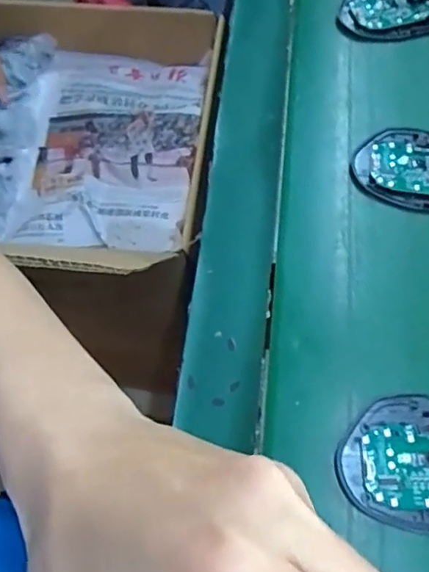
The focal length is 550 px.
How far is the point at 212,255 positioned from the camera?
389mm

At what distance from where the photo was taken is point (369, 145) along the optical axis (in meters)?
0.42

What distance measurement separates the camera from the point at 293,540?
138 millimetres

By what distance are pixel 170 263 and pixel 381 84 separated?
9.99 inches

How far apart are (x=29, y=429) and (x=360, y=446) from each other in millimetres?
205

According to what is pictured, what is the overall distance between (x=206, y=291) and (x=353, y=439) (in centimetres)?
13.2

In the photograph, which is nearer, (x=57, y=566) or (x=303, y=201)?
(x=57, y=566)

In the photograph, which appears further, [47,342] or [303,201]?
[303,201]

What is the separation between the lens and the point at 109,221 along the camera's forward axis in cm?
65.5

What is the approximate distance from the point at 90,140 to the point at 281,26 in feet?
1.11

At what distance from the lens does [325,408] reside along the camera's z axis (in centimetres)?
33.8

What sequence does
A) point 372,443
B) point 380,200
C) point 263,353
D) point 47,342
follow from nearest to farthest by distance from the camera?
1. point 47,342
2. point 372,443
3. point 263,353
4. point 380,200

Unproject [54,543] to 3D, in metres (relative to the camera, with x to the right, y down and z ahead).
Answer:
(-0.044, 0.071, 0.160)

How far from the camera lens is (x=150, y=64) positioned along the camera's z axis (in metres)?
0.79

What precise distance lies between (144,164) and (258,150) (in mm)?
279

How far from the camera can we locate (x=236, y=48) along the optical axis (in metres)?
0.48

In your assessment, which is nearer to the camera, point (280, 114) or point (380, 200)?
point (380, 200)

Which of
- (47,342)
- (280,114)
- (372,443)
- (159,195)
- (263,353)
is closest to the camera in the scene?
(47,342)

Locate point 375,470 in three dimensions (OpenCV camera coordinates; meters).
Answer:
(0.092, 0.105, 0.316)

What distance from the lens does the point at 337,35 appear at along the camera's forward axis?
0.48m

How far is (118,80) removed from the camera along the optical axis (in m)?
0.77

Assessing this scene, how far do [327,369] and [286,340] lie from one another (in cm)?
3.3

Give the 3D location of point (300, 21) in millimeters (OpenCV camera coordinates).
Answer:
(79, -244, 494)
